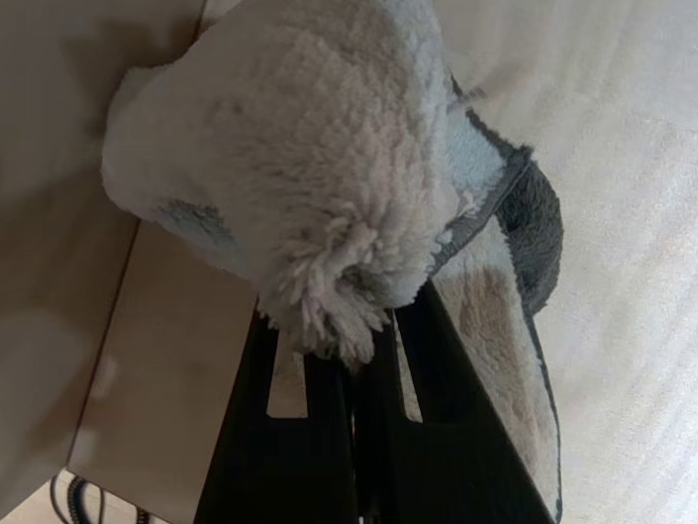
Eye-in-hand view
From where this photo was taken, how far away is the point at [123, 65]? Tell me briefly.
Roughly 17.7cm from the viewpoint.
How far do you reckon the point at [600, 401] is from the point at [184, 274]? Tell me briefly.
approx 14.5cm
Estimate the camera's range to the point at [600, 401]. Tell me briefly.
Somewhere near 21.3cm.
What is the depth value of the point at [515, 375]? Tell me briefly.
Around 15.2cm.
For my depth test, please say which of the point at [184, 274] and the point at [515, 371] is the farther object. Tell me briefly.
The point at [184, 274] is deeper.
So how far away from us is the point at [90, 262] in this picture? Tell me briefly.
It's 20.4cm away.
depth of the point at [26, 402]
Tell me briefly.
The depth is 19.8cm.
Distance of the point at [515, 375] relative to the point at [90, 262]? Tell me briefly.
Approximately 13.6cm.
